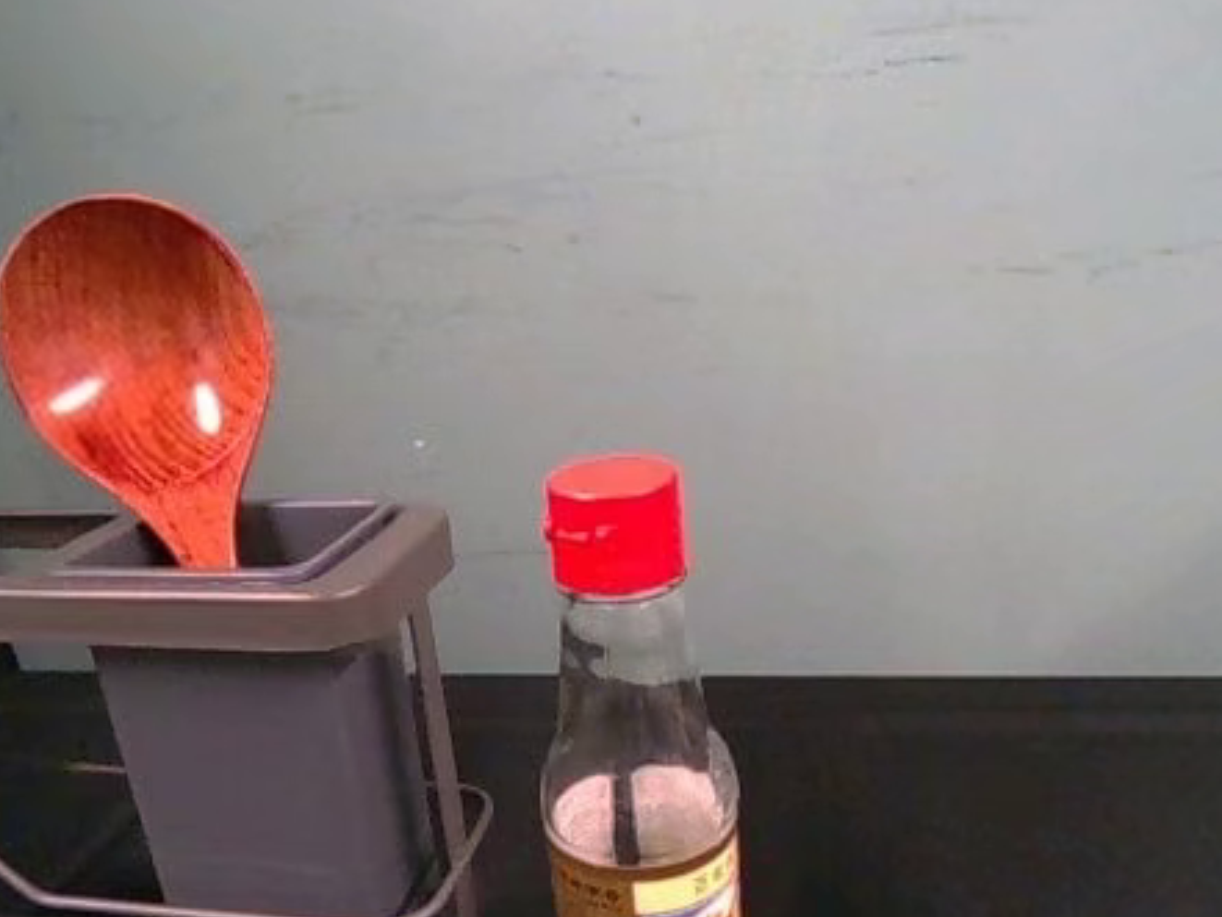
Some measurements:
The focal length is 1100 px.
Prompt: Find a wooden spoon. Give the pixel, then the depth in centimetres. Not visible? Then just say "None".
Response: (x=139, y=350), 25.9 cm

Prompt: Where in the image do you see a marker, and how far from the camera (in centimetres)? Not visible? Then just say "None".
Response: None

